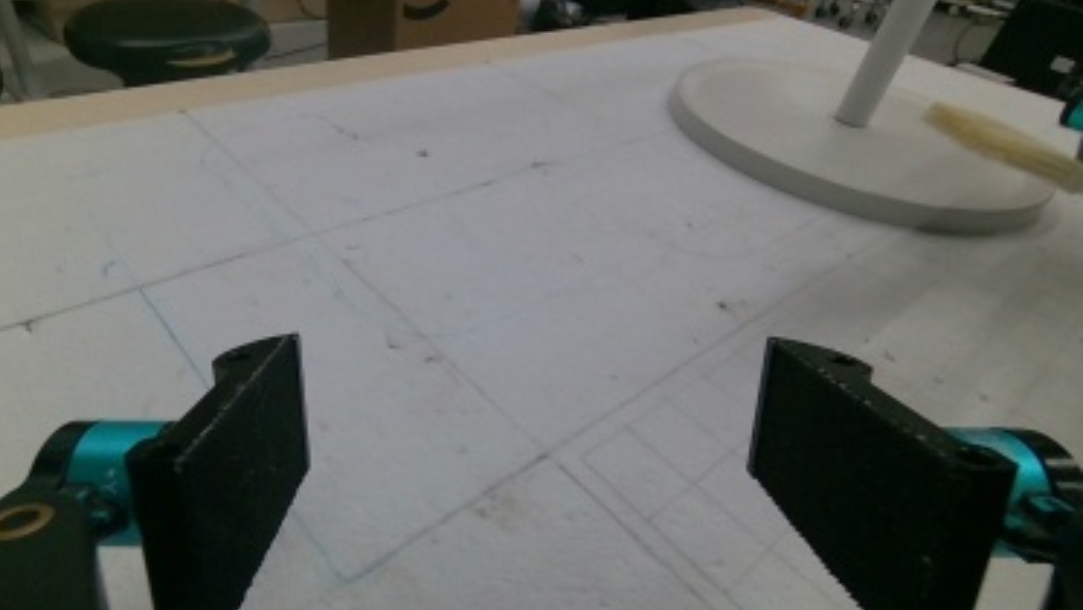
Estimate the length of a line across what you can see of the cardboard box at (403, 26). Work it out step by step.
Real size ≈ 57.0 cm
Opposite edges: (329, 26), (518, 26)
Apparent size = 518 − 329 = 189 px
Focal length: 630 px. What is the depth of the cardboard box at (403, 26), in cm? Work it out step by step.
Distance from the camera = focal length × real size / apparent size = 630 × 57.0 / 189 = 190.0 cm
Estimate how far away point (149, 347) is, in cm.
18.8
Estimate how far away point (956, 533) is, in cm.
6.4
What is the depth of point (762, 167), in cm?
32.1
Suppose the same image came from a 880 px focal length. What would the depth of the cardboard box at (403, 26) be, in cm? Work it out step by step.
Distance from the camera = focal length × real size / apparent size = 880 × 57.0 / 189 = 265.4 cm
